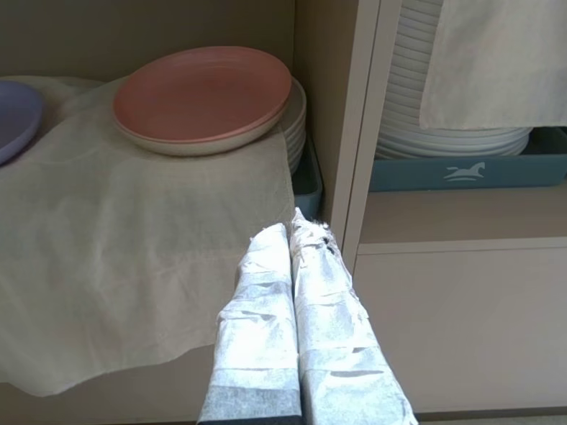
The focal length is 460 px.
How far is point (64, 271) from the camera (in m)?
0.462
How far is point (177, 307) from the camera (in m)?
0.491
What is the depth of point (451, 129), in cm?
47.2
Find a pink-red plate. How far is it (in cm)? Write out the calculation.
Position in the image: (209, 92)
Edges: (114, 110), (291, 80)
Span in the image = sqrt((291 - 114)^2 + (110 - 80)^2) = 180 px
Real span: about 19.1 cm
Distance = focal length * real span / span in the image = 460 * 19.1 / 180 = 48.8 cm
